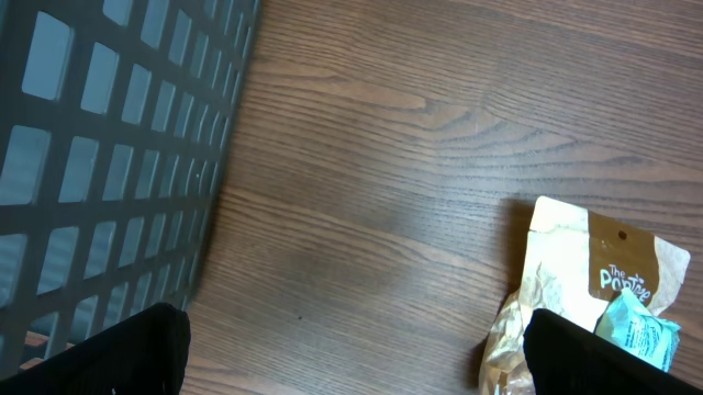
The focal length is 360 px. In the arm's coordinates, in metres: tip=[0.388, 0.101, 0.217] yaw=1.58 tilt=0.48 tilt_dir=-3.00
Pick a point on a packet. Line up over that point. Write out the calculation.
Packet: pixel (594, 257)
Spot straight below the gripper: (368, 240)
Offset right in the image ≈ 0.165 m
Offset up in the image ≈ -0.006 m
Image right, in the arm's axes = (cos(yaw), sin(yaw)) = (cos(1.58), sin(1.58)) = (-0.009, 1.000)
Image up, in the arm's axes = (-sin(yaw), cos(yaw)) = (-1.000, -0.009)
Move = offset right × image right + offset up × image up = 0.165 × (-0.009, 1.000) + (-0.006) × (-1.000, -0.009) = (0.005, 0.165) m
New position = tip + move = (0.388, 0.101) + (0.005, 0.165) = (0.393, 0.266) m
Distance to move = √(0.005² + 0.165²) = 0.165 m
Already lined up (within 0.02 m)? 0.165 ≥ 0.02, so no
